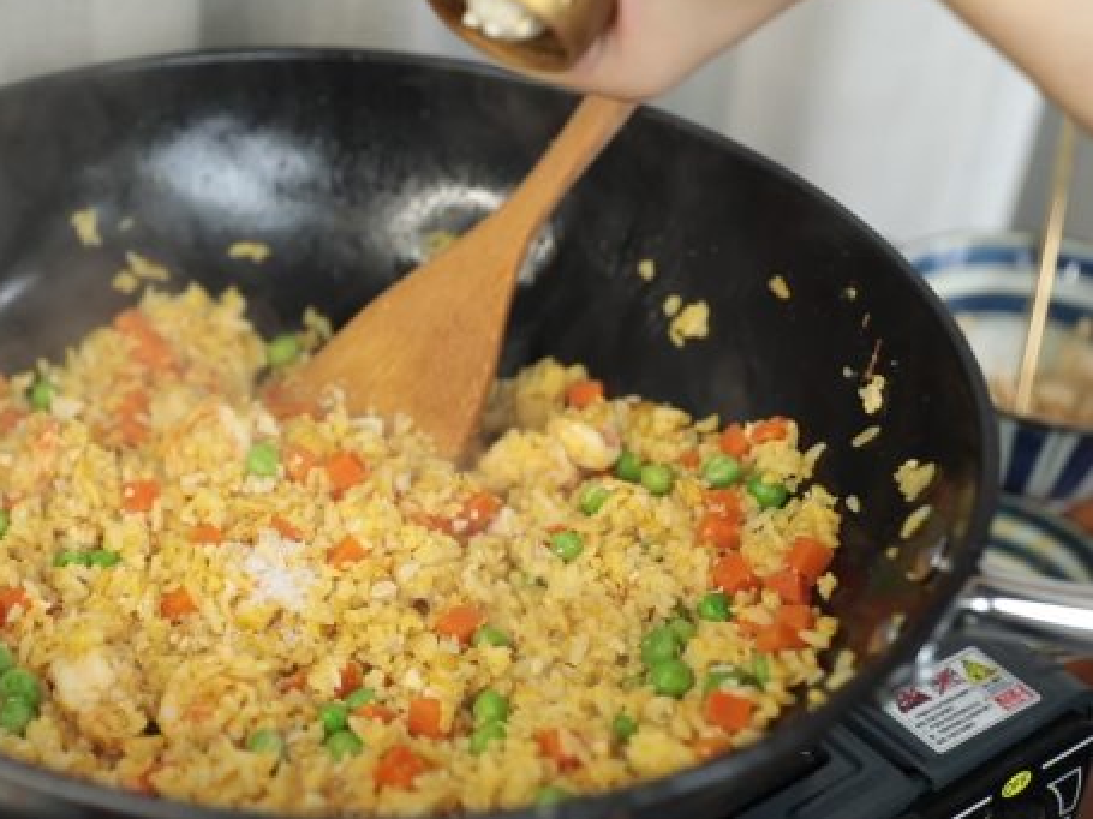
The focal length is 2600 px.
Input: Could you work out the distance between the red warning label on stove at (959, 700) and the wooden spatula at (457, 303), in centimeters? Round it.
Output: 15 cm.
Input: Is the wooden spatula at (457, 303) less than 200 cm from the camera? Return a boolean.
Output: True
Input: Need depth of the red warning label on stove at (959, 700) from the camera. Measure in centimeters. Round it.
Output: 60 cm.
